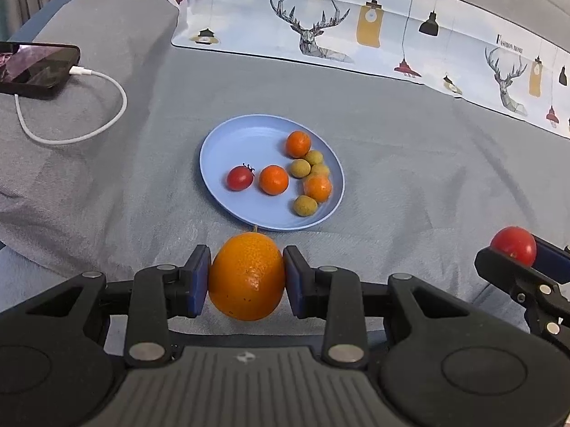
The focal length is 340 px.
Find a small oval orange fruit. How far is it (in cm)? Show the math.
Location: (317, 186)
Edge pixels: (305, 179), (330, 194)
Size in the image = sqrt((330 - 305)^2 + (194 - 179)^2) = 29 px
True size: about 3.8 cm
Depth = focal length * true size / size in the image = 340 * 3.8 / 29 = 44.6 cm
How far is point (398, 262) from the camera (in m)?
0.40
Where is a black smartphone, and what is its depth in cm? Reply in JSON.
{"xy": [1, 67], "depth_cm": 26.4}
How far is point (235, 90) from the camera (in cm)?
57.2
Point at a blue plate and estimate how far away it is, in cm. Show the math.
Location: (254, 139)
Edge pixels: (200, 154), (343, 192)
Size in the image = sqrt((343 - 200)^2 + (192 - 154)^2) = 148 px
True size: about 19.5 cm
Depth = focal length * true size / size in the image = 340 * 19.5 / 148 = 44.8 cm
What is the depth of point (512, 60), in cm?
72.6
